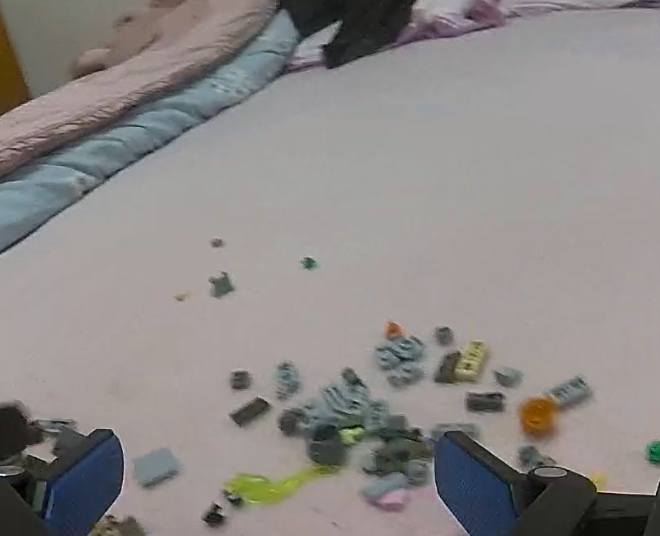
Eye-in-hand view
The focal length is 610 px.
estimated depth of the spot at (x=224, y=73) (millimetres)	1205
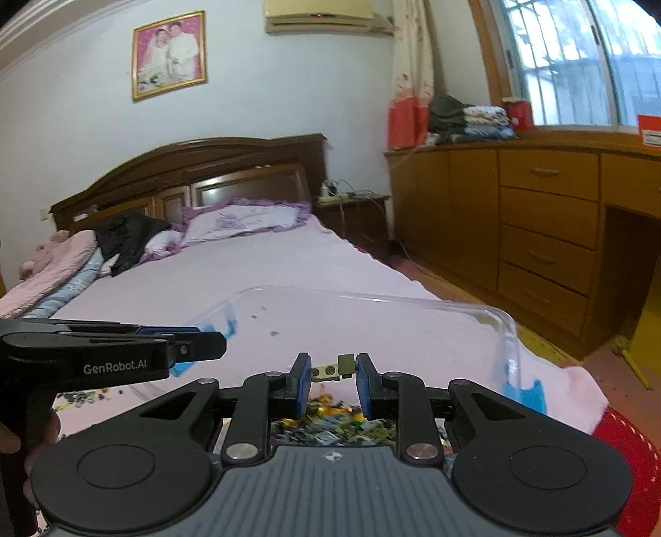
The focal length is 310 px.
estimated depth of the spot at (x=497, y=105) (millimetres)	1373
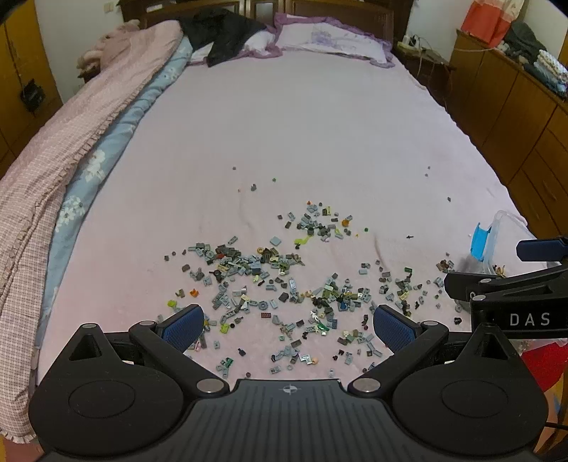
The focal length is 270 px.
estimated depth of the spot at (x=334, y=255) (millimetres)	493
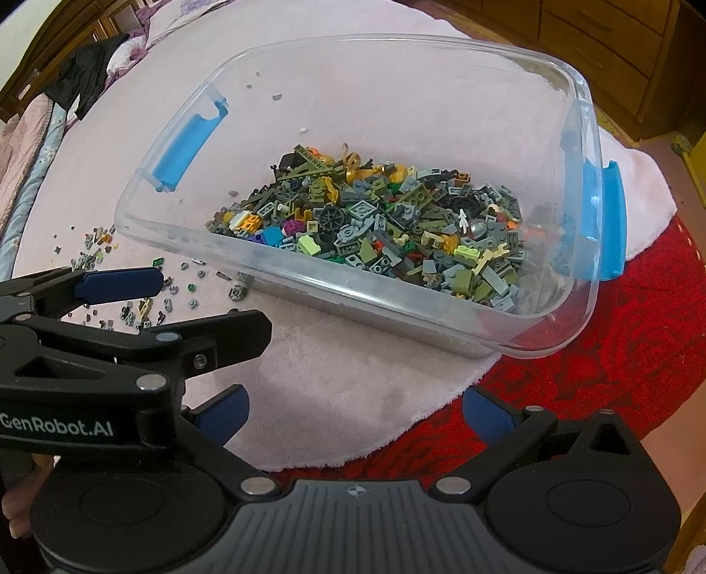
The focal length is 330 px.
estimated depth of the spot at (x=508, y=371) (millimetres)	188
